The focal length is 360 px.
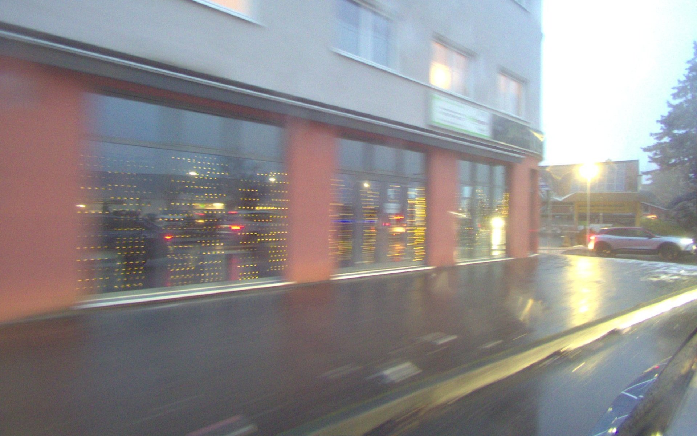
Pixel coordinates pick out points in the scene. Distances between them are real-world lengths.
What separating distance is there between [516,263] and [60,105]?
1225 centimetres

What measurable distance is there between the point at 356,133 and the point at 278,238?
2.68 metres

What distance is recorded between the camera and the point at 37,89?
14.3 feet

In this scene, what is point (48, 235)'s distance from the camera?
443cm

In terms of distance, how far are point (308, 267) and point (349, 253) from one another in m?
1.43

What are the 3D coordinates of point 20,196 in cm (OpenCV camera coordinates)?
(-384, -19, 427)

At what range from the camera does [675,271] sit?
919 centimetres

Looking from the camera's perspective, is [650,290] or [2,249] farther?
[650,290]

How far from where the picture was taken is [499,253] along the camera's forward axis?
11103 millimetres

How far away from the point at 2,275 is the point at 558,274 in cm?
968

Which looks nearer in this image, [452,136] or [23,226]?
[23,226]

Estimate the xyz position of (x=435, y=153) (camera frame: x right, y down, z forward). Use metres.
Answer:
(2.27, -1.45, 8.95)

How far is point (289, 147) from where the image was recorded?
6537 millimetres

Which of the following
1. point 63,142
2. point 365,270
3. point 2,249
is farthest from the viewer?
point 365,270

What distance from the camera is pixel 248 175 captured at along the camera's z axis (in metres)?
11.7

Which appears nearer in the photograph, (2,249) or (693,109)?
(2,249)

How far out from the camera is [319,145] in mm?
6866

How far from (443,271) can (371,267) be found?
2191 millimetres

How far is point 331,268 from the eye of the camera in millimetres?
7018

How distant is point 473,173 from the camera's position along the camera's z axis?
406 inches

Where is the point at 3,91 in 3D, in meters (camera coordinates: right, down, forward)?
(-3.96, -1.36, 4.19)

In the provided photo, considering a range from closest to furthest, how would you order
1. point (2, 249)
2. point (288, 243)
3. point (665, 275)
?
1. point (2, 249)
2. point (288, 243)
3. point (665, 275)

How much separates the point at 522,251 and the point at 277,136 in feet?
29.3
